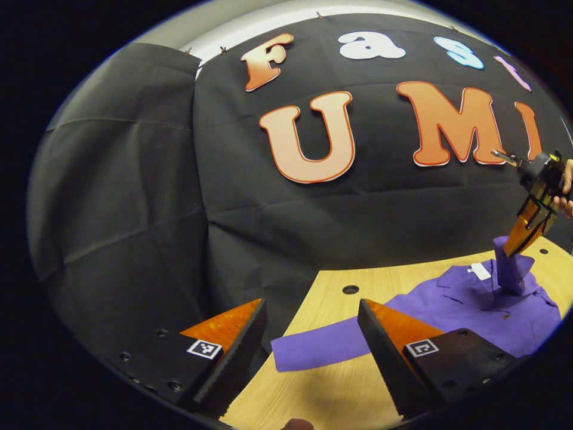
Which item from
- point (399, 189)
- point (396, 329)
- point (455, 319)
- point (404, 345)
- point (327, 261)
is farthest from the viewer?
point (327, 261)

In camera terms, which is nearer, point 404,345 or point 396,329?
point 404,345

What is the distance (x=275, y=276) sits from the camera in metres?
0.800

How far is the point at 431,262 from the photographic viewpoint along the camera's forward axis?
1.849 ft

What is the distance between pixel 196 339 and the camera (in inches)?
2.87

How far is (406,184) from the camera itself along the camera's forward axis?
51.9 cm

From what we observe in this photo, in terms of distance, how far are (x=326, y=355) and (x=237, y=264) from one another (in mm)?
610

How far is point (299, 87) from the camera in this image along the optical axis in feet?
1.752

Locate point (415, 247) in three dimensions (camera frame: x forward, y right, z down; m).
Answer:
(0.595, 0.483, 0.139)

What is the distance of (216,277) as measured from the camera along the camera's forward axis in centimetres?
79.6

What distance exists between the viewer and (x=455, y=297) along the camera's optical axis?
0.319 meters

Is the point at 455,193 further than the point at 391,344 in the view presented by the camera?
Yes

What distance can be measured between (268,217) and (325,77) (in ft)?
2.050

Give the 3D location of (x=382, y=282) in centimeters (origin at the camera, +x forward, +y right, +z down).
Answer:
(55.1, 31.9, 26.0)

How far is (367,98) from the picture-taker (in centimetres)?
45.6

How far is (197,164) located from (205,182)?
0.100m

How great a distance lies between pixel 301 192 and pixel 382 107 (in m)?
0.429

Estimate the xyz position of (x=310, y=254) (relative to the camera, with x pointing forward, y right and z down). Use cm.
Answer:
(74.5, 9.2, 17.8)

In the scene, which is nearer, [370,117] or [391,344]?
[391,344]

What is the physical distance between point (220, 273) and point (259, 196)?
17.49 inches

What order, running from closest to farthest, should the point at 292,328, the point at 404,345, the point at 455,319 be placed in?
the point at 404,345
the point at 455,319
the point at 292,328

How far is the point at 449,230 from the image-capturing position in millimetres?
512

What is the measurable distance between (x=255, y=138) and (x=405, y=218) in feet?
2.081
